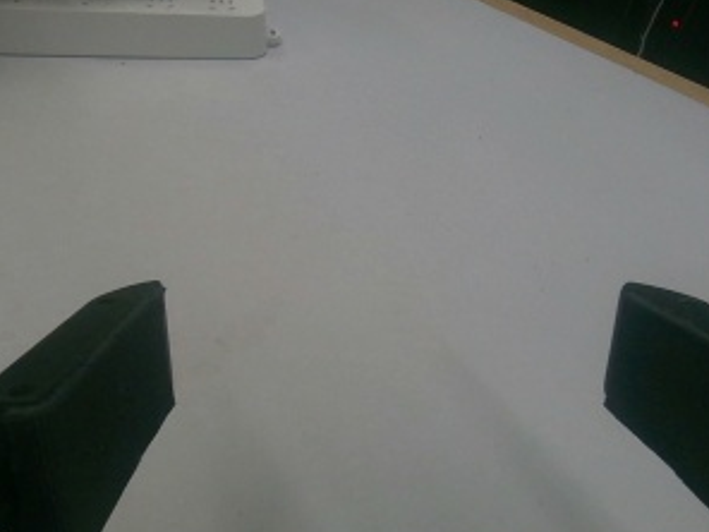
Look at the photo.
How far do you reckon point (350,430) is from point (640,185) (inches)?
They're about 9.8 in apart.
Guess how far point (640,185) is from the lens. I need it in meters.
About 0.321 m from the camera.
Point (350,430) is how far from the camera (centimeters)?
The camera is 17.6 cm from point (350,430).
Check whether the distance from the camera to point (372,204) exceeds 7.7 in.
Yes
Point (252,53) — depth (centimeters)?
38.1 cm, roughly.
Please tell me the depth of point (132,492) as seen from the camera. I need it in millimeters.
Roughly 150 mm.
